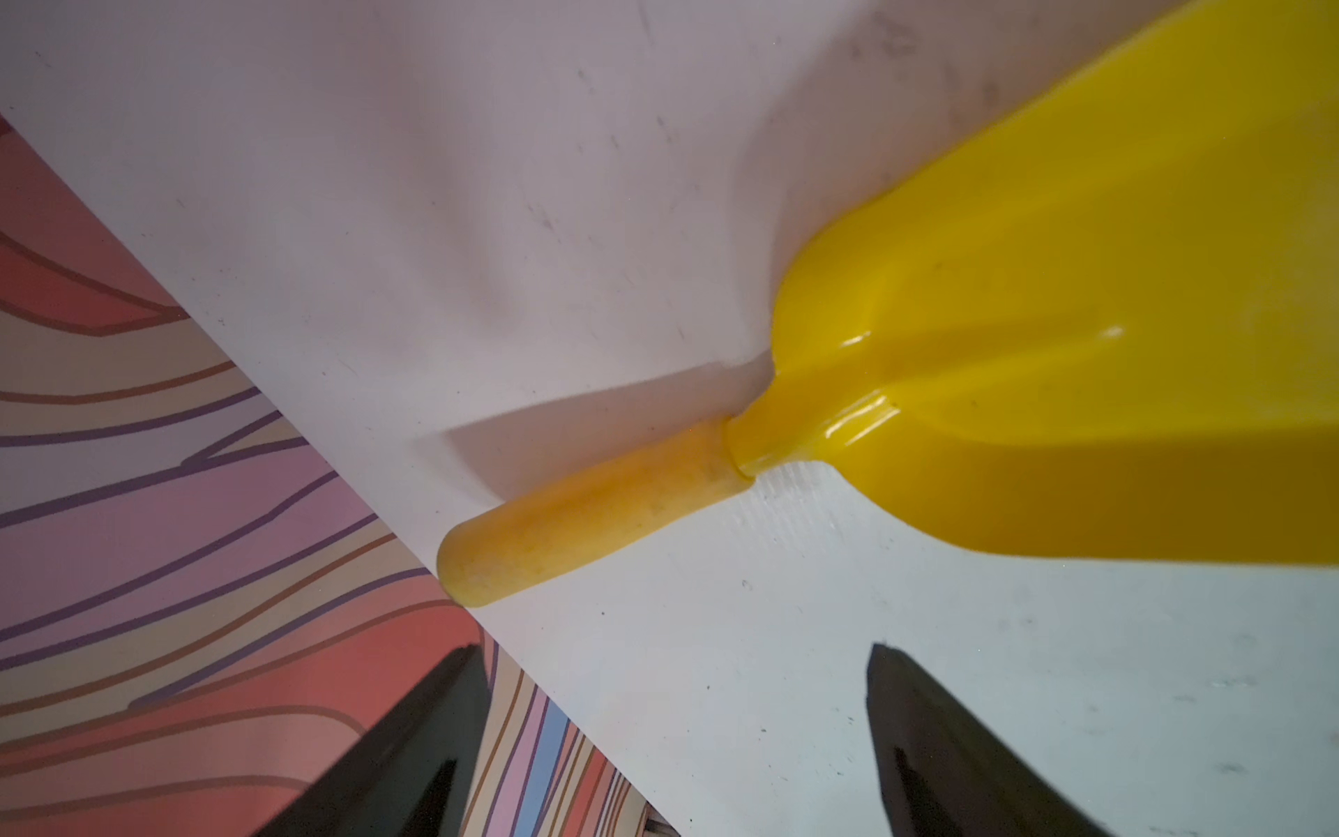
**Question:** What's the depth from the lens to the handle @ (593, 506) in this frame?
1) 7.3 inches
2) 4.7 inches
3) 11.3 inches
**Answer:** 2

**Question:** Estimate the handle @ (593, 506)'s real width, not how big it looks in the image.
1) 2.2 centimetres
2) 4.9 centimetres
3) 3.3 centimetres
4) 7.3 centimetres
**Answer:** 1

